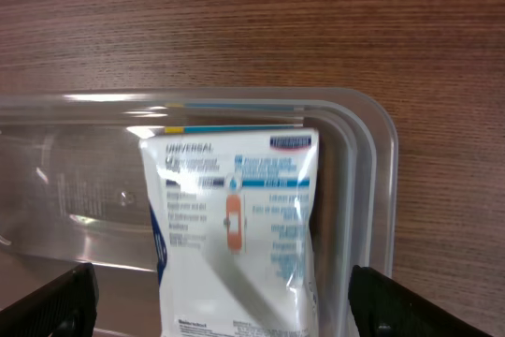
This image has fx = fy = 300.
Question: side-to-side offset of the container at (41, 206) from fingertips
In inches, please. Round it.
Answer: left by 6

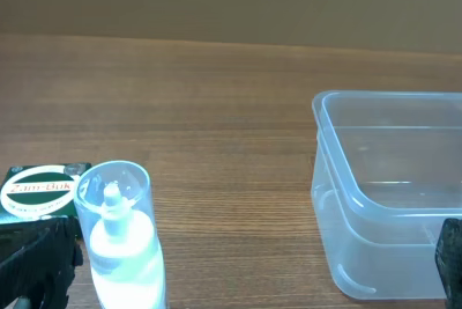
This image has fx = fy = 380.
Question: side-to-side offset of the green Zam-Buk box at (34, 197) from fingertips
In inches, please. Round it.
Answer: left by 7

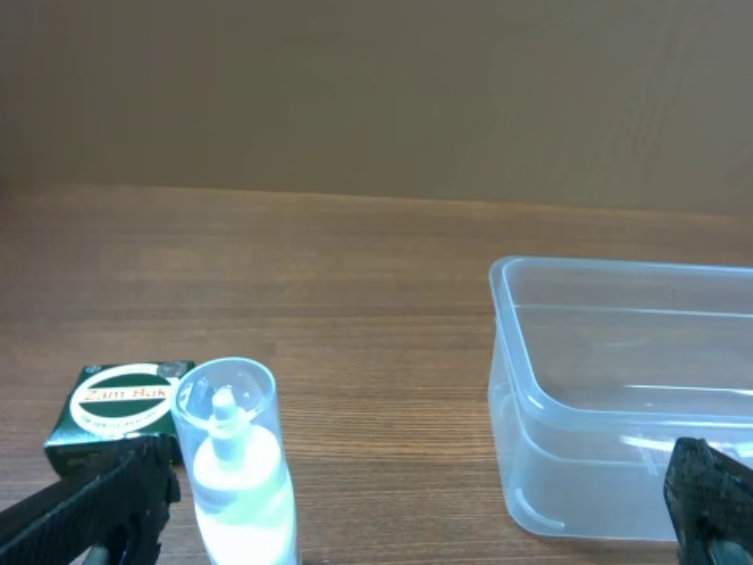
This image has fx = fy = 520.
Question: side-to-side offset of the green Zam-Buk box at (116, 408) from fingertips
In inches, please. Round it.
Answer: left by 7

